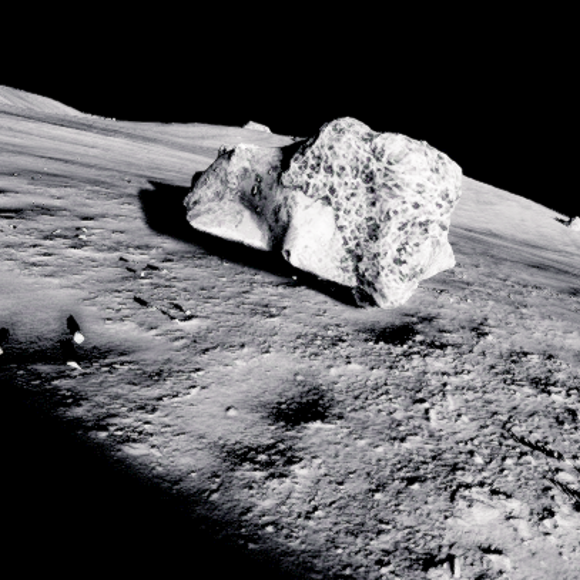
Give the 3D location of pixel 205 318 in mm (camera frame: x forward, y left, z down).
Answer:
(3038, 531, 167)

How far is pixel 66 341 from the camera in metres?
2.49

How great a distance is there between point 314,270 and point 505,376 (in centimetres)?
144

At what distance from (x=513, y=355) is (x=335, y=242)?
1.57 metres

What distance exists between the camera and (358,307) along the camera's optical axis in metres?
3.77

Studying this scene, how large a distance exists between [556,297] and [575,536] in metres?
5.38

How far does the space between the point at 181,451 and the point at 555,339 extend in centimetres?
339

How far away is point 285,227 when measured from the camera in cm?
325

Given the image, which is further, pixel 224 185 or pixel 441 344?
pixel 224 185

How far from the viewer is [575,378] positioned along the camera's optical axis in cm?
313

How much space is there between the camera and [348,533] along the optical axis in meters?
1.57

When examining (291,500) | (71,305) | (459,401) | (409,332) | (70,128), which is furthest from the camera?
(70,128)

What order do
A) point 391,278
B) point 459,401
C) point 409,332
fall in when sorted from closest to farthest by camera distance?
point 459,401 < point 391,278 < point 409,332

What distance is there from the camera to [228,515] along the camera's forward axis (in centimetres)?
157

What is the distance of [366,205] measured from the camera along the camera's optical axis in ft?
10.1

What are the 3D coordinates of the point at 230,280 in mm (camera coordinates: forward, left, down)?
(3922, 493, -102)

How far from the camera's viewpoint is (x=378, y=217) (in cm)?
305

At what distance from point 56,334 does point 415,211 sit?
7.34ft

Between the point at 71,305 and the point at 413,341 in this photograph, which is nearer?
the point at 71,305

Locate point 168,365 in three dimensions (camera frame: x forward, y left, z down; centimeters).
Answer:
(239, 59, 36)

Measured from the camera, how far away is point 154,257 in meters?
4.23

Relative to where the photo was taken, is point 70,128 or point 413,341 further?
point 70,128

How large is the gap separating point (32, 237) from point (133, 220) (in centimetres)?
130
